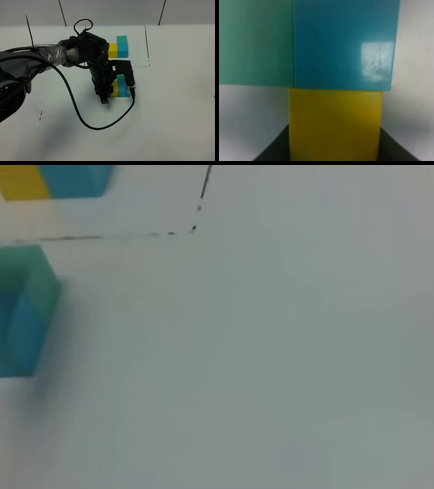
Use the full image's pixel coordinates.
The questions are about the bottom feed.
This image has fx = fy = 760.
1. Distance of the spot at pixel [258, 478] from the lens?
A: 41.5 cm
B: 26.2 cm
A
2. The spot at pixel [314, 174] vs the spot at pixel [258, 438], which is nearer the lens?
A: the spot at pixel [258, 438]
B: the spot at pixel [314, 174]
A
3. What is the depth value of the spot at pixel [252, 386]?
A: 45.9 cm
B: 77.3 cm
C: 27.2 cm
D: 16.1 cm
A
